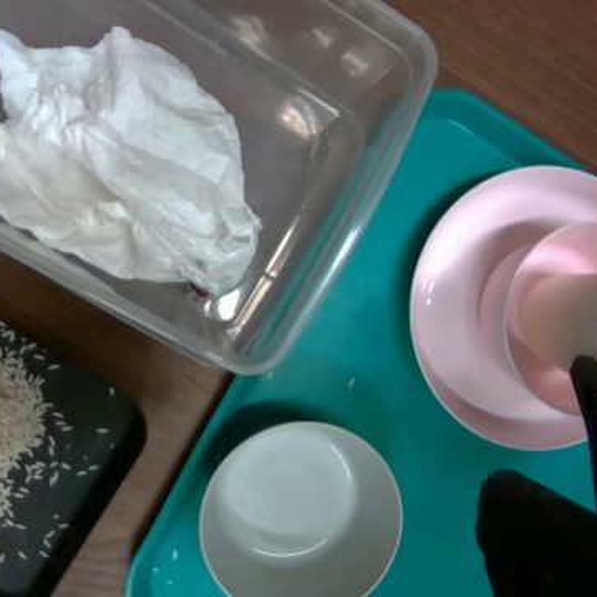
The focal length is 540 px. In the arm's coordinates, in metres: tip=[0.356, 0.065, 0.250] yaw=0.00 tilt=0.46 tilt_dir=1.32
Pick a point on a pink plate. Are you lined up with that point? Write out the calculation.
Pink plate: pixel (541, 198)
Going straight down, the gripper lands at: (173, 346)
Offset right in the image: about 0.245 m
Offset up in the image: about 0.101 m
Image right, in the arm's axes = (cos(yaw), sin(yaw)) = (cos(0.00), sin(0.00)) = (1.000, 0.000)
Image up, in the arm's axes = (-sin(yaw), cos(yaw)) = (0.000, 1.000)
Move = offset right * image right + offset up * image up = 0.245 * (1.000, 0.000) + 0.101 * (0.000, 1.000) = (0.245, 0.101) m
Target = tip + move = (0.356, 0.065) + (0.245, 0.101) = (0.601, 0.166) m
Distance to move = sqrt(0.245^2 + 0.101^2) = 0.265 m
Lined up (within 0.02 m)? 0.265 >= 0.02, so no
